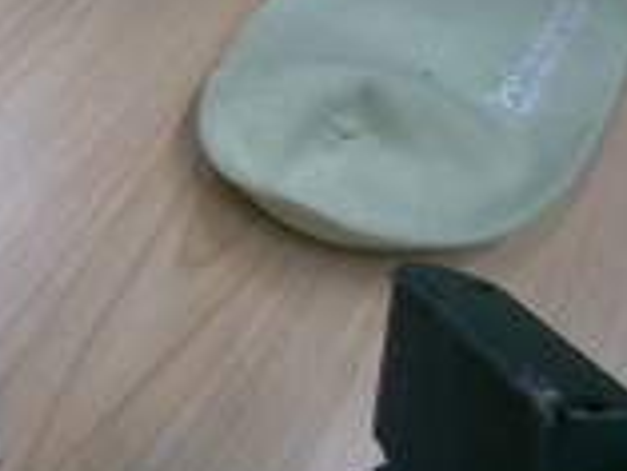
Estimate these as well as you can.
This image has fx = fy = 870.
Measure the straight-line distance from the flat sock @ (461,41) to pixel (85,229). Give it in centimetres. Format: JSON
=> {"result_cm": 10.5}
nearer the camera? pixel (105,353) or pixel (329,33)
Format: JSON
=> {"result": "pixel (105,353)"}
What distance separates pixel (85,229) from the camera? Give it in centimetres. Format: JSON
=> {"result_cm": 15.4}
